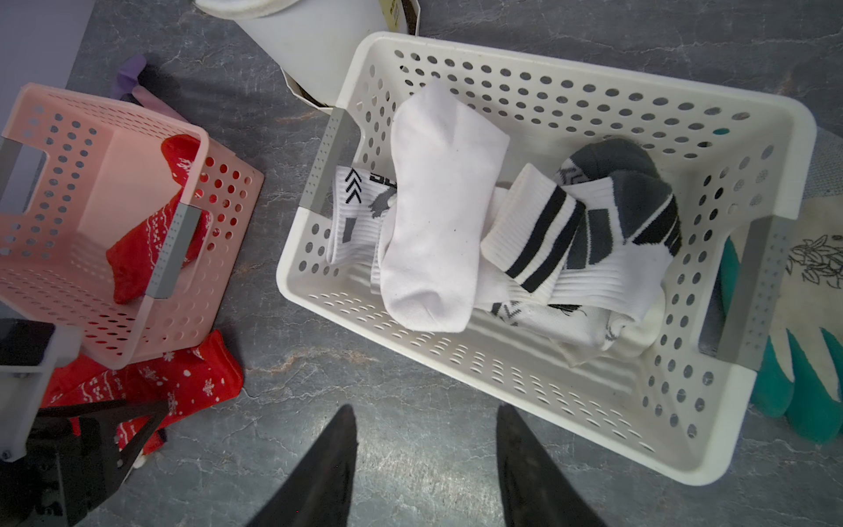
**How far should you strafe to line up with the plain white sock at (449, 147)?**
1.7 centimeters to the right

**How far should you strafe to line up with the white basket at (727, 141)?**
20.4 centimeters to the right

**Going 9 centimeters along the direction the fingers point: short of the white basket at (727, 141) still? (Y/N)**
Y

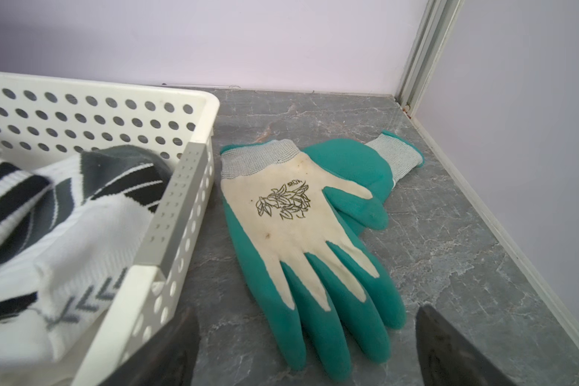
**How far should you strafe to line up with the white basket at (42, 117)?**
21.8 centimeters to the left

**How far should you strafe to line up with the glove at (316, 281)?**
0.7 centimeters to the right

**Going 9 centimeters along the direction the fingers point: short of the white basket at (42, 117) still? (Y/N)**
Y

